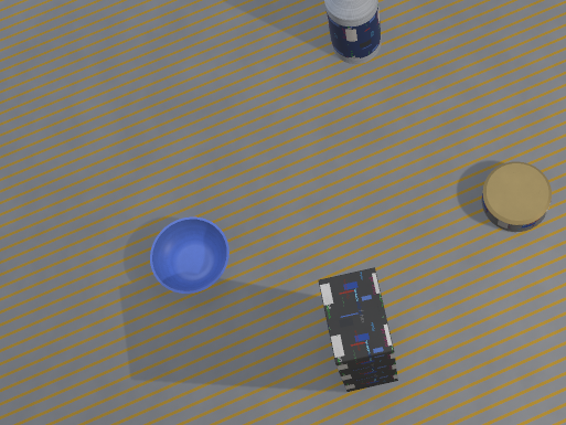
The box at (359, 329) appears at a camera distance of 104 cm.
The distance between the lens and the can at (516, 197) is 121 cm.
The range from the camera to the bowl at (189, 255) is 127 cm.
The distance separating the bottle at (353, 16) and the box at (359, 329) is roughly 42 cm.
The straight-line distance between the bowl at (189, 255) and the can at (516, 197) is 42 cm.
